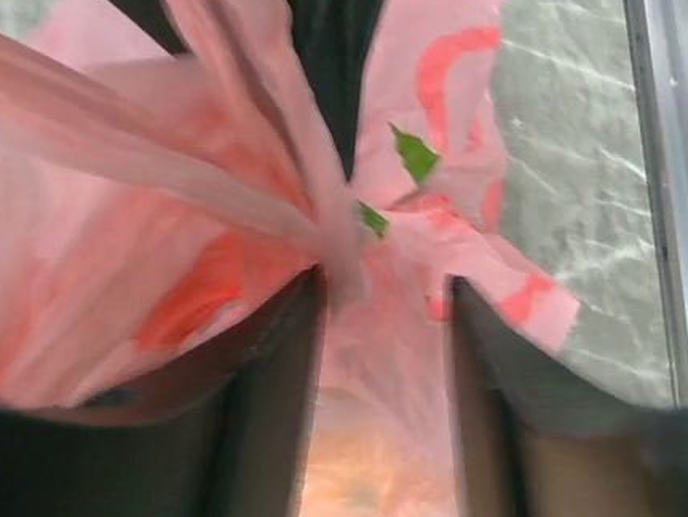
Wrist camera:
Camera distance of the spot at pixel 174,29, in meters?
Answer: 0.12 m
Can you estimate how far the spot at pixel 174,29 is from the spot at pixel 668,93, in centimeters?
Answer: 31 cm
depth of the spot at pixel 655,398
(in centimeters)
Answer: 33 cm
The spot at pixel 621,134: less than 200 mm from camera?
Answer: Nope
